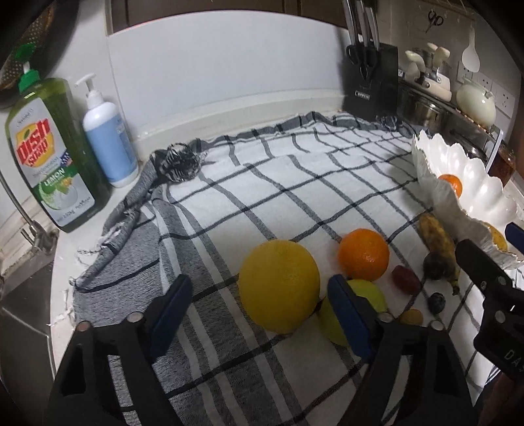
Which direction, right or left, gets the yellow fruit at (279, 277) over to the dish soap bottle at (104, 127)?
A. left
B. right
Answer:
A
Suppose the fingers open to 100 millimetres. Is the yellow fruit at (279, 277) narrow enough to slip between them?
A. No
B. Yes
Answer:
B
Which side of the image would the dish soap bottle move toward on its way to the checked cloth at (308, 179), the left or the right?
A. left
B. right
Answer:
B
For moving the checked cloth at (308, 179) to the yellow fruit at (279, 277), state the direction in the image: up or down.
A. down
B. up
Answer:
A
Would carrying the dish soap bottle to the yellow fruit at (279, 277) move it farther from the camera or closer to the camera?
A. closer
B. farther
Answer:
A
